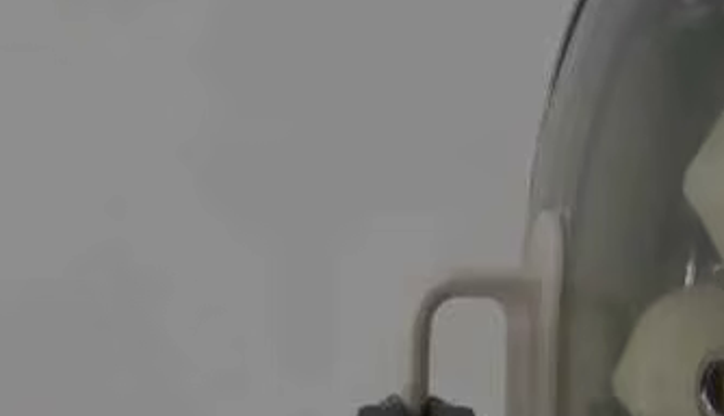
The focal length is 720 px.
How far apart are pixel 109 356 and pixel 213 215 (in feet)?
0.406

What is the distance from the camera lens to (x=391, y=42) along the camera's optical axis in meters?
0.515

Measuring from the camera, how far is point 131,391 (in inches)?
19.58

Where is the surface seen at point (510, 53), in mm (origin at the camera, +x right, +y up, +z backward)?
(106, 110, -514)

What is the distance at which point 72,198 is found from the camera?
0.516 meters

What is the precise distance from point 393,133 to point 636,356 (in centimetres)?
26.6

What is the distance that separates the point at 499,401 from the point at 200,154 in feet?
0.890

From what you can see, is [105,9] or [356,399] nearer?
[356,399]

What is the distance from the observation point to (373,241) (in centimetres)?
49.9

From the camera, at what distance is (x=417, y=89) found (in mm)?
511

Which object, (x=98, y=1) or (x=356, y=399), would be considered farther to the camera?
(x=98, y=1)

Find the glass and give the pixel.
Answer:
(629, 102)

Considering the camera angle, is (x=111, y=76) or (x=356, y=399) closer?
(x=356, y=399)

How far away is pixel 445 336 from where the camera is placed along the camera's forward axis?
0.493 meters

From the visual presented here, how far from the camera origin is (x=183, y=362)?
0.496m

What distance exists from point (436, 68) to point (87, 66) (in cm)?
25.3

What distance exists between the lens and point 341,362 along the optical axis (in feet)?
1.605

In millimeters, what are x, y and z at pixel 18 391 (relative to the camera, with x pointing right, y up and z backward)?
(-245, -131, -504)
